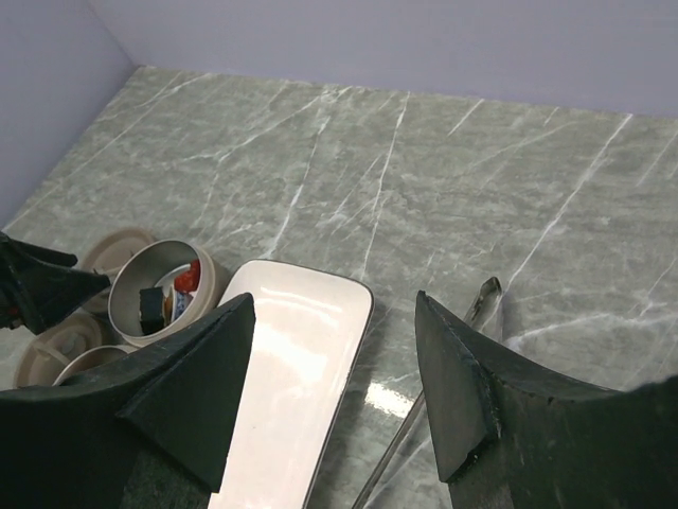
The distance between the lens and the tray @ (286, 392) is 14.5 in.
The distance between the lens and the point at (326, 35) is 20.4 in.
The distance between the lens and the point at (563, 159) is 16.3 in.
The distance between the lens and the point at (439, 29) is 17.4 in.
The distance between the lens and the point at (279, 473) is 13.3 in.
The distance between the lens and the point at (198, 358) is 3.8 in.
